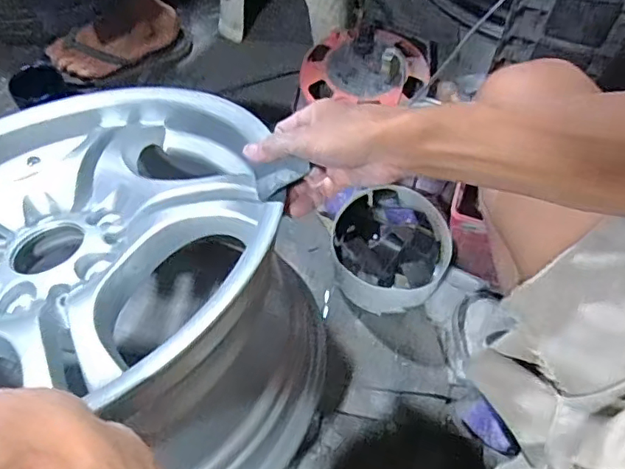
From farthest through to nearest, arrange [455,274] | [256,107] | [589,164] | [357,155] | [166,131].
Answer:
[256,107] > [455,274] > [166,131] > [357,155] > [589,164]

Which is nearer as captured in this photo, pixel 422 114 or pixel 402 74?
pixel 422 114

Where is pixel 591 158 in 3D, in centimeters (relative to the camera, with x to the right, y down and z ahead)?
(18.6, -5.0, 37.2)

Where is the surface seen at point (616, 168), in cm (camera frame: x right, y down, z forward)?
(20.1, -4.4, 36.9)

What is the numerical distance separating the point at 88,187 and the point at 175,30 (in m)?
0.469

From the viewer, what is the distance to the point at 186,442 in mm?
491

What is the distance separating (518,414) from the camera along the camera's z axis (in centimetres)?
52.2

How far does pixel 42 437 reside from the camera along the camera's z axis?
284 millimetres

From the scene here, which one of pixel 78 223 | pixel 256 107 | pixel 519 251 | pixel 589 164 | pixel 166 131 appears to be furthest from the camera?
pixel 256 107

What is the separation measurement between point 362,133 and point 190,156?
0.301m

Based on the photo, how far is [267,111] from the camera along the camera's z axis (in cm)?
92.4

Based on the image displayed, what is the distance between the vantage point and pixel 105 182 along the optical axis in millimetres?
585

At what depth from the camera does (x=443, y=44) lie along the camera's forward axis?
0.989 meters

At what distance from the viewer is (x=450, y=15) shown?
1006 millimetres

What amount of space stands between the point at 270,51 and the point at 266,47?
0.011 meters

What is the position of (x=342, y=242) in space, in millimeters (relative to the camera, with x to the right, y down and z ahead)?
(41, 11, 764)

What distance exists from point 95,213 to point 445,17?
2.411 ft

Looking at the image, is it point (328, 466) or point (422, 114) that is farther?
point (328, 466)

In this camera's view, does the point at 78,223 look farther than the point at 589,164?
Yes

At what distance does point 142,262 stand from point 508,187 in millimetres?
299

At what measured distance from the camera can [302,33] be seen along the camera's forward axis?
3.197 feet

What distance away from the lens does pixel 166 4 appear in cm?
93.4

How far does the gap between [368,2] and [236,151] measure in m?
0.540
